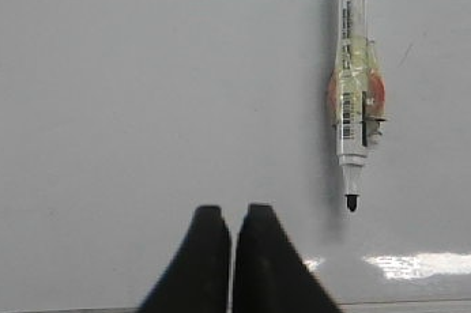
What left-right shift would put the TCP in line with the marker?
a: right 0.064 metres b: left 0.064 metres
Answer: a
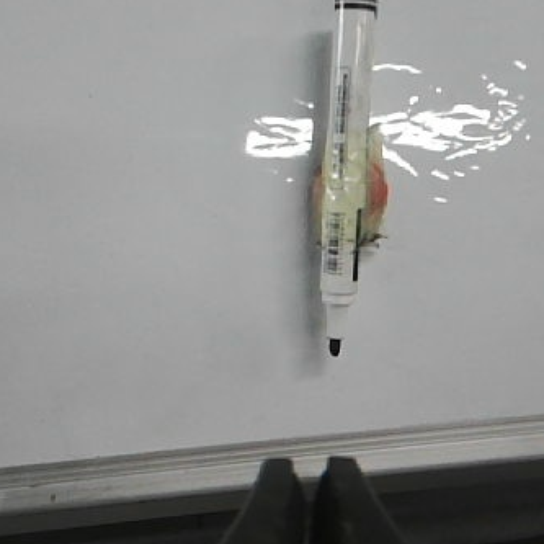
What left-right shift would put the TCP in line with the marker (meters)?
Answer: right 0.016 metres
